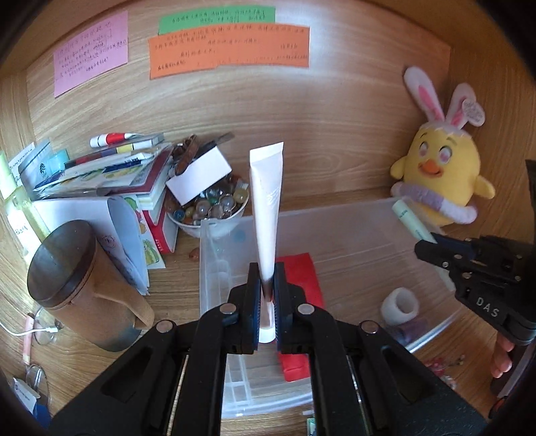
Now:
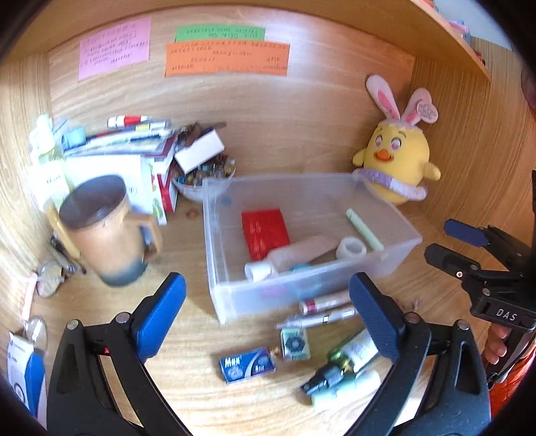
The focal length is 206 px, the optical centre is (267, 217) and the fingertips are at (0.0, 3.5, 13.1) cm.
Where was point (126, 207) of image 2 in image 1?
[95, 276]
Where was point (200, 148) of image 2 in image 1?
[199, 172]
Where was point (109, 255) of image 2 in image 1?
[87, 328]
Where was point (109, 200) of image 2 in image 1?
[70, 271]
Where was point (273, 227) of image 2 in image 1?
[301, 280]
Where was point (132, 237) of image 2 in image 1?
[110, 311]
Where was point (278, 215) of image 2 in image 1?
[306, 263]
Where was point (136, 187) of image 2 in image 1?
[113, 237]
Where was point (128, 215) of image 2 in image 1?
[99, 286]
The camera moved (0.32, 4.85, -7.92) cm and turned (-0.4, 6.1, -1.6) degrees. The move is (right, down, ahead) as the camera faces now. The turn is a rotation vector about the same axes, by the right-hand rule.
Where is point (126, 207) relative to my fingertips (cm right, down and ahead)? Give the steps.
Match in image 1: (95, 276)
Lens distortion: too large to triangulate
Depth ≈ 17.9 cm
Right of the camera ≈ -14.8 cm
Down from the camera ≈ -1.0 cm
From the fingertips = (right, down, depth) - fingertips = (-14.8, -1.0, 17.9) - (0.0, 3.5, 13.1) = (-14.8, -4.5, 4.8) cm
Between the fingers? no
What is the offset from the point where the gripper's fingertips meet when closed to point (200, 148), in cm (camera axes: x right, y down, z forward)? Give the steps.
Match in image 1: (199, 172)
Lens distortion: too large to triangulate
Depth ≈ 28.4 cm
Right of the camera ≈ -10.1 cm
Down from the camera ≈ -10.3 cm
From the fingertips = (right, down, depth) - fingertips = (-10.1, -10.3, 28.4) - (0.0, 3.5, 13.1) = (-10.1, -13.8, 15.3) cm
Between the fingers? no
